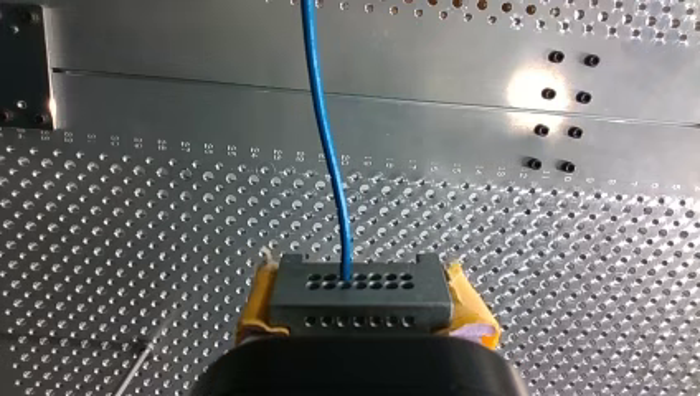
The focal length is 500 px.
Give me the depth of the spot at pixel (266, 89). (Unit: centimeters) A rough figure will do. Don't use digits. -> Forty-two centimetres.
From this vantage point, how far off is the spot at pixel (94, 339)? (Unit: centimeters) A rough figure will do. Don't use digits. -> Forty-nine centimetres.
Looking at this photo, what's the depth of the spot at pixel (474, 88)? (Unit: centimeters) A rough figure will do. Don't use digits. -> Forty-two centimetres.
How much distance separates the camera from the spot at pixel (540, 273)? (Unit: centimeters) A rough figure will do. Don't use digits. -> Forty-seven centimetres.
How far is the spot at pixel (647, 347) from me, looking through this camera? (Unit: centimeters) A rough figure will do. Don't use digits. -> Fifty centimetres.
